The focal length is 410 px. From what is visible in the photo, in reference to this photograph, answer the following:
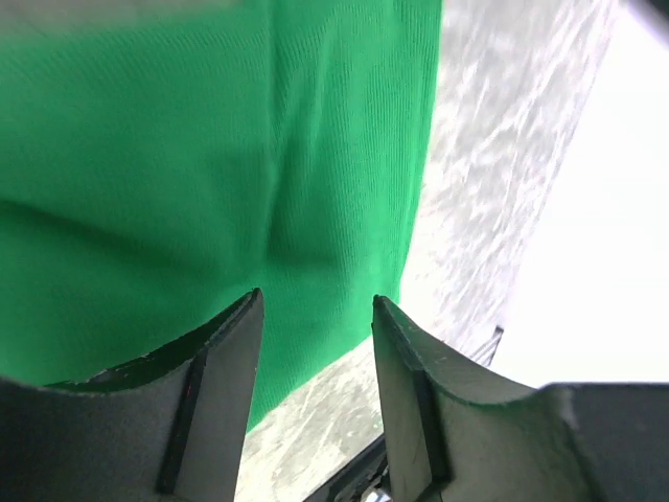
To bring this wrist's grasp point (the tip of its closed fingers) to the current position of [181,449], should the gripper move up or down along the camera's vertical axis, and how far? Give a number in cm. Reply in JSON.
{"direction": "down", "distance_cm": 1.7}

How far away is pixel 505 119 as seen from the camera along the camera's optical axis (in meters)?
0.326

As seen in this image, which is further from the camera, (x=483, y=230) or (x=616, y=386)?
(x=483, y=230)

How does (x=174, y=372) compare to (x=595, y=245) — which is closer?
(x=174, y=372)

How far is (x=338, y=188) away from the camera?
183 millimetres

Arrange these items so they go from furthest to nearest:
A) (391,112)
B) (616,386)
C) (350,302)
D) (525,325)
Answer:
(525,325) → (350,302) → (391,112) → (616,386)

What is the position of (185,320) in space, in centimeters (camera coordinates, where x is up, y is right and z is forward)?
(-2.6, -5.7, 15.7)

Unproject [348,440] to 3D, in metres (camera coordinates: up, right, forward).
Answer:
(-0.171, 0.014, 0.373)

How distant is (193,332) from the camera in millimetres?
104

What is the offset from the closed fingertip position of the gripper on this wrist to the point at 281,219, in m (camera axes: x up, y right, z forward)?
(0.032, -0.016, 0.023)

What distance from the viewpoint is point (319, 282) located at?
200 mm

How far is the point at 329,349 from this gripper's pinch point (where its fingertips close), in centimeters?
8.7

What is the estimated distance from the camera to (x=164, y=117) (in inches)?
5.00

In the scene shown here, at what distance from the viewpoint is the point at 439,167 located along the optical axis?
0.925 ft

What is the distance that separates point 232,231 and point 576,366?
59.4 centimetres

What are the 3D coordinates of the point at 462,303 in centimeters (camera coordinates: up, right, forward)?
(-5.4, 14.1, 44.4)

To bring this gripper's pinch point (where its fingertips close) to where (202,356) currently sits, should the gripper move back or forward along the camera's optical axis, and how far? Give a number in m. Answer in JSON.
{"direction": "back", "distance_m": 0.062}

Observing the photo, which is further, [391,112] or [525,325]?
[525,325]

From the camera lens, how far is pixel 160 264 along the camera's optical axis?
0.465 ft

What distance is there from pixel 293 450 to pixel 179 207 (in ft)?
0.759

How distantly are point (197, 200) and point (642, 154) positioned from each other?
20.52 inches

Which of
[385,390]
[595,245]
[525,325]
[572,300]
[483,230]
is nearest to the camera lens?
[385,390]

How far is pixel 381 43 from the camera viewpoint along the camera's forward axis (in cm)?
17.2

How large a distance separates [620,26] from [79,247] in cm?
55.6

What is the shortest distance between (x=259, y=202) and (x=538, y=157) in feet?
1.209

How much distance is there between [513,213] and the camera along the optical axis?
444 mm

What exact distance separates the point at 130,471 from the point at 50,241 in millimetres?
85
